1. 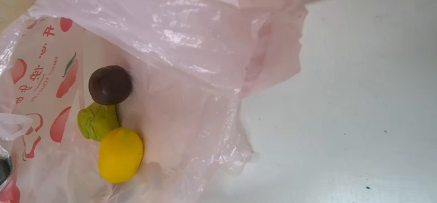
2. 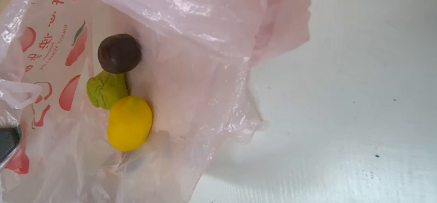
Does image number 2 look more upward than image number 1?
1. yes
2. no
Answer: 2. no
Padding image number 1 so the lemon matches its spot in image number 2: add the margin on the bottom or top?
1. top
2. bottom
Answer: 2. bottom
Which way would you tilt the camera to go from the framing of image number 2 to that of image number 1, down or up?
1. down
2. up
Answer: 2. up
